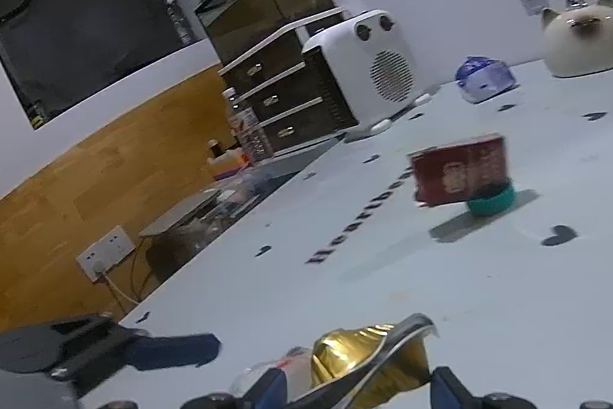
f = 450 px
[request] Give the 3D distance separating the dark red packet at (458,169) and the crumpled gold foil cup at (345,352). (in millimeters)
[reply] 278
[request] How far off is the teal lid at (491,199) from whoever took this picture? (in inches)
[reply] 15.5
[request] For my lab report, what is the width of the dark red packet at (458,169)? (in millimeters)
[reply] 52
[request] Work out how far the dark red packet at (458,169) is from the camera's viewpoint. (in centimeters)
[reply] 38.3
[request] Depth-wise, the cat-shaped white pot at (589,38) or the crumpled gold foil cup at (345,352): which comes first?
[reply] crumpled gold foil cup
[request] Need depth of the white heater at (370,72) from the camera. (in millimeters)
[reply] 853
